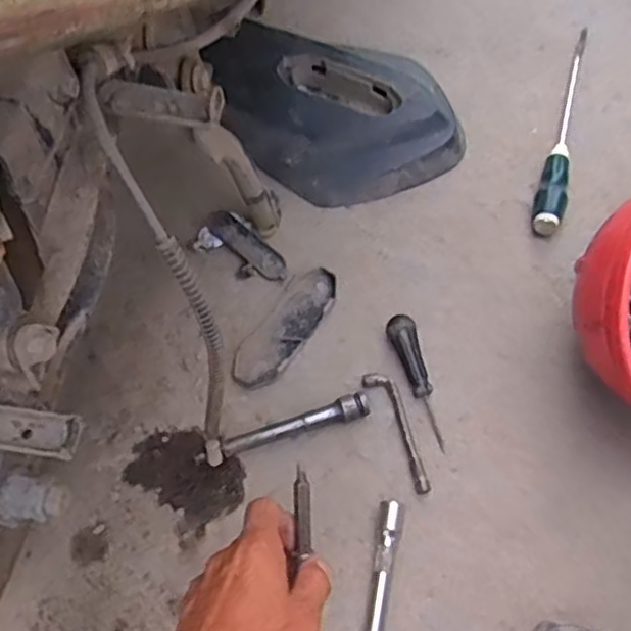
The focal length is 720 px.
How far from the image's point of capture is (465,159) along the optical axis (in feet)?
2.465

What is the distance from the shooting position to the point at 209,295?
0.697 meters

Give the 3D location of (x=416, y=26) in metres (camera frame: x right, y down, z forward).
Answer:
(0.121, -0.341, 0.868)

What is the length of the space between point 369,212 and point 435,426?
0.756 ft

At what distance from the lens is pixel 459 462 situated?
23.80 inches

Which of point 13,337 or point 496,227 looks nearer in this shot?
point 13,337

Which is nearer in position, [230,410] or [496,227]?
[230,410]

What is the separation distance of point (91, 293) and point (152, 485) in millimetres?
242

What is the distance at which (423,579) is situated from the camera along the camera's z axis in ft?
1.852

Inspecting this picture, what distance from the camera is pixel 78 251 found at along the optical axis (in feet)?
1.331

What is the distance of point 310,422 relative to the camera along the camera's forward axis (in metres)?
0.607

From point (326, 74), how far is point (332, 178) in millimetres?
122

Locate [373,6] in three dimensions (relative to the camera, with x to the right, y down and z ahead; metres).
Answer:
(0.071, -0.368, 0.882)

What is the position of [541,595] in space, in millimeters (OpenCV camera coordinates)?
(182, 226, 554)

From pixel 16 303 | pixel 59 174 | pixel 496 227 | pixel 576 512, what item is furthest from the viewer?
pixel 496 227

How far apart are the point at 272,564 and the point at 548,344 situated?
0.364 m

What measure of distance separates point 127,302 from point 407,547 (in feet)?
1.138

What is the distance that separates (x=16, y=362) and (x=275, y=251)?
1.252 feet

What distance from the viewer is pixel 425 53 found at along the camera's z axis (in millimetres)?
860

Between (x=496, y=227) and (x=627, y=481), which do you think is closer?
(x=627, y=481)

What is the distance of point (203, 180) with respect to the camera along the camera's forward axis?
734 mm

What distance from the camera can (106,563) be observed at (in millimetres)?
589

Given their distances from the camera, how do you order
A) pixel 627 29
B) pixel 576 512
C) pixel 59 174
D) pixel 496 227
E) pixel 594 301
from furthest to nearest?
pixel 627 29
pixel 496 227
pixel 576 512
pixel 594 301
pixel 59 174
